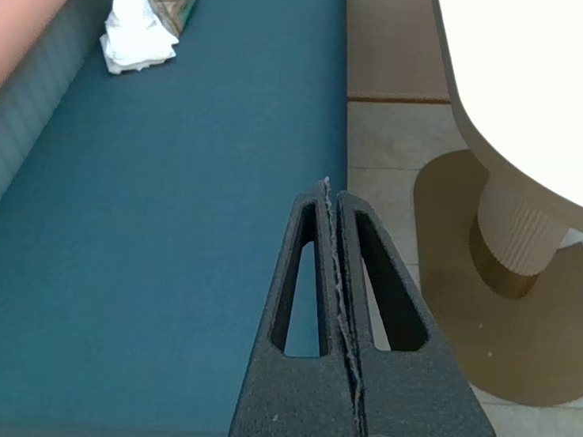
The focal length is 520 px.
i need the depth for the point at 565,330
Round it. 115 cm
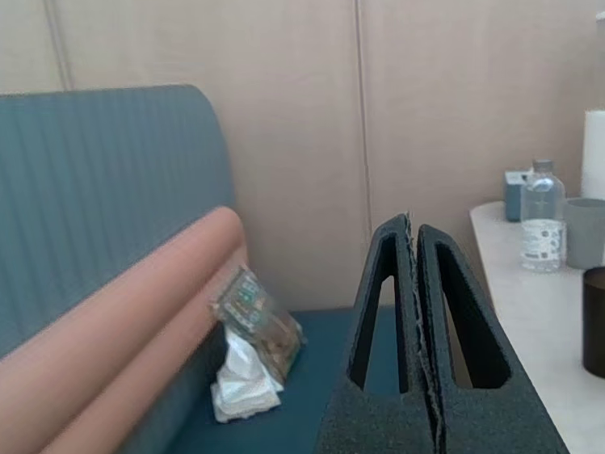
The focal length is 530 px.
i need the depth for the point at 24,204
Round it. 70 cm
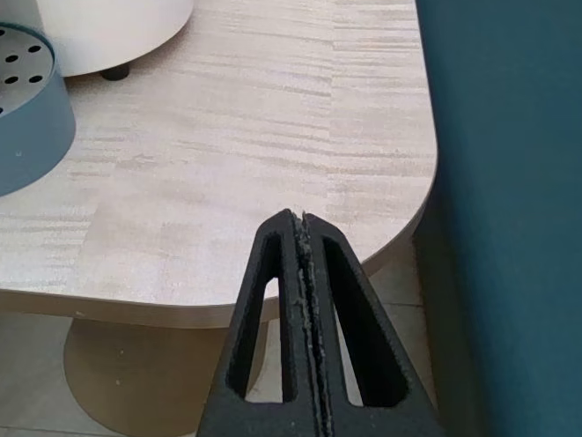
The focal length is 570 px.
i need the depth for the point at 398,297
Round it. 113 cm
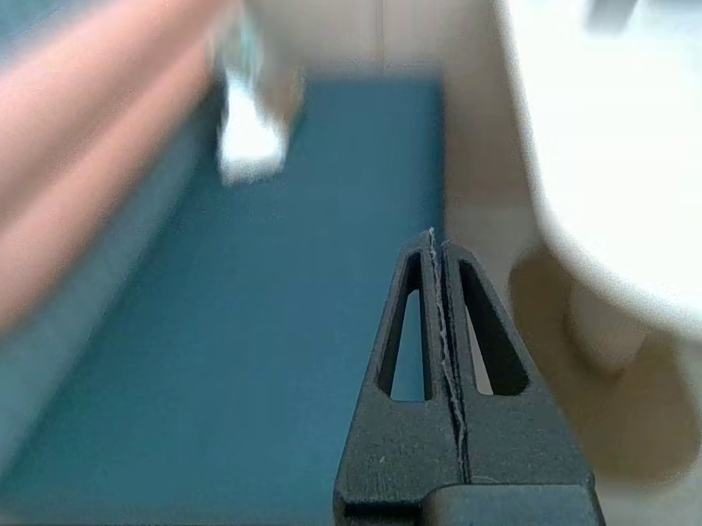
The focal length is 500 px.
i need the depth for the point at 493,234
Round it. 159 cm
